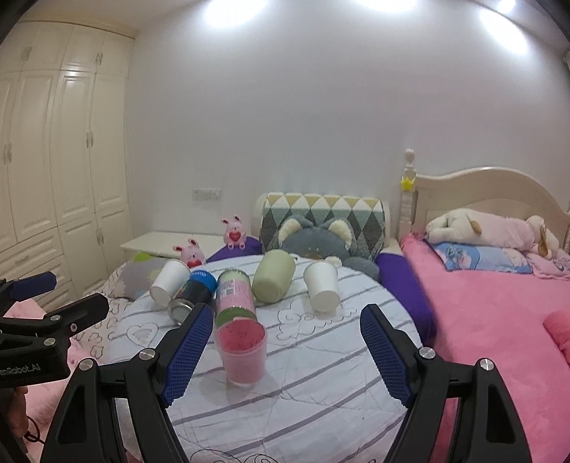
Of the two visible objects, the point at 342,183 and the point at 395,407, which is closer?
the point at 395,407

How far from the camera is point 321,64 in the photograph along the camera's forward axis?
1.124 metres

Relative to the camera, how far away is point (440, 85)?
37.41 inches

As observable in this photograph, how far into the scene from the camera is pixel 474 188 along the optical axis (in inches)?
40.53

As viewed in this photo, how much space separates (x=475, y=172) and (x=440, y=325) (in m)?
1.015

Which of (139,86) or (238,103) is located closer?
(238,103)

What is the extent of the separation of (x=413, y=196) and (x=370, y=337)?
1.300 m

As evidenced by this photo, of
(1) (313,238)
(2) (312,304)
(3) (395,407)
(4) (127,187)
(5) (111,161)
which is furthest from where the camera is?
(4) (127,187)

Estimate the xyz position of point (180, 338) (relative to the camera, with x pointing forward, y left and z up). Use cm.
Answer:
(7.9, 4.2, -4.2)

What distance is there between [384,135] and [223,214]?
1.158m

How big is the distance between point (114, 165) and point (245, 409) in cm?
219.3

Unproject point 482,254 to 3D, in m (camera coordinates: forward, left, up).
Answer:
(0.837, -0.965, -0.094)

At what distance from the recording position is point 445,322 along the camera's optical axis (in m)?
0.540

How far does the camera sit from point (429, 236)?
1045mm

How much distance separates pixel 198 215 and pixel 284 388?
5.180 feet

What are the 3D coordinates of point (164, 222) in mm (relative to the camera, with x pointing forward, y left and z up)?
(1772, 1002, 83)

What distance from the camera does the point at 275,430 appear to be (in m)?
0.181

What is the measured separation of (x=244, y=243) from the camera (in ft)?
3.724

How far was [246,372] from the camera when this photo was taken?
24.0 cm

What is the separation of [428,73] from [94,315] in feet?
5.355

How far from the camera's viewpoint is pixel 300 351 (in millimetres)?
309

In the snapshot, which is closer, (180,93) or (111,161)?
(180,93)

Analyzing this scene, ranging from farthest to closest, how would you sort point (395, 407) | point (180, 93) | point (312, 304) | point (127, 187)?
point (127, 187)
point (180, 93)
point (312, 304)
point (395, 407)
